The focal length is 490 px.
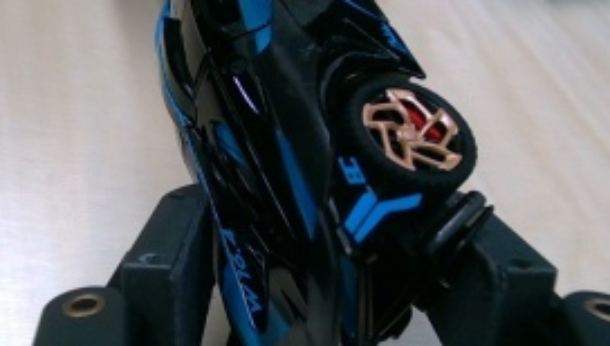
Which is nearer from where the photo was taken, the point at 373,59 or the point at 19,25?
the point at 373,59

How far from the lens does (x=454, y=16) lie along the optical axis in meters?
0.22

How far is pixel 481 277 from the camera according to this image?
0.07m

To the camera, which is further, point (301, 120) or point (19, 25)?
point (19, 25)

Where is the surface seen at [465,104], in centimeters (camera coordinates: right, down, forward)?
(5.9, -2.5, 18.6)

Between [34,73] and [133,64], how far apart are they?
0.03 m

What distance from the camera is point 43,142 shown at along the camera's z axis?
5.38 inches

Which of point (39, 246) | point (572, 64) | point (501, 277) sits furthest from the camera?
point (572, 64)

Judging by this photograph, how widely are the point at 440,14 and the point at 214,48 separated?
0.522 ft

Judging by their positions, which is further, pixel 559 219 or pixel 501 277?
pixel 559 219

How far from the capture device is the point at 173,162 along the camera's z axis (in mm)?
142

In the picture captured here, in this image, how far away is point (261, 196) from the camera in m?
0.08

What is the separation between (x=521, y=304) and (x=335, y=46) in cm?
4.6

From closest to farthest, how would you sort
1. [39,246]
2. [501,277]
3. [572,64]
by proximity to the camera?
[501,277], [39,246], [572,64]

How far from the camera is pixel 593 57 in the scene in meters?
0.22

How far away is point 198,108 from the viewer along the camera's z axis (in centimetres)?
8.9

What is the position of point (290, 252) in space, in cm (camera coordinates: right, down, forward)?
(-0.2, 1.2, 7.5)

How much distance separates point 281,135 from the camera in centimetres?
7.5

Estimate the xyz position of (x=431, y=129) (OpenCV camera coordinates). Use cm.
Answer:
(1.9, -0.6, 7.4)

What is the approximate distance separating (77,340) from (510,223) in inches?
5.33

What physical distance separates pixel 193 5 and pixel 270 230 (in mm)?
43

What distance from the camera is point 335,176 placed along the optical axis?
6.9 centimetres
